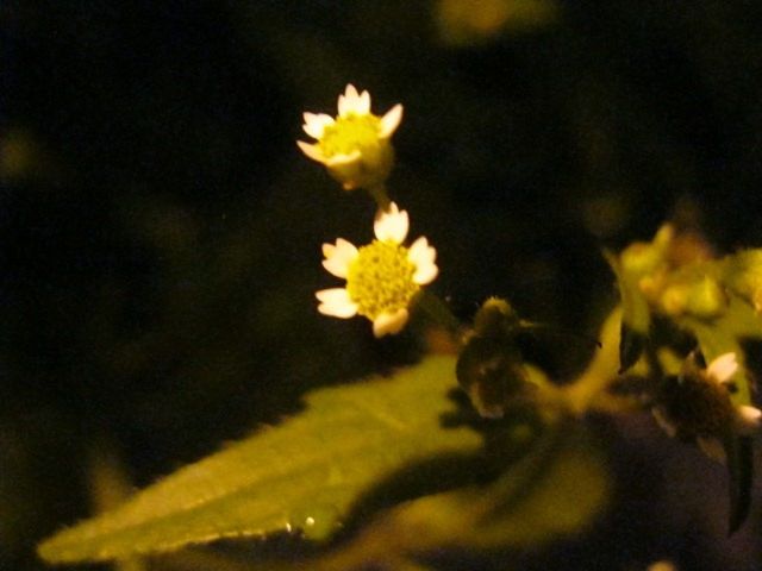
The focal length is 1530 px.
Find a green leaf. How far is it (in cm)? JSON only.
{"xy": [285, 471], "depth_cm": 8.2}
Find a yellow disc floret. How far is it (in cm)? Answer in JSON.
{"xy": [381, 278], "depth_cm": 7.8}
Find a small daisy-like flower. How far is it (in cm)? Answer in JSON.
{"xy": [379, 274], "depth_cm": 7.8}
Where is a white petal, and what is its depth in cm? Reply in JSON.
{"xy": [423, 261], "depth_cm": 7.7}
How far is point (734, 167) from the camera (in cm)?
10.5
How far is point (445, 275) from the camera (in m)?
0.101
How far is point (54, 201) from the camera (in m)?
0.109
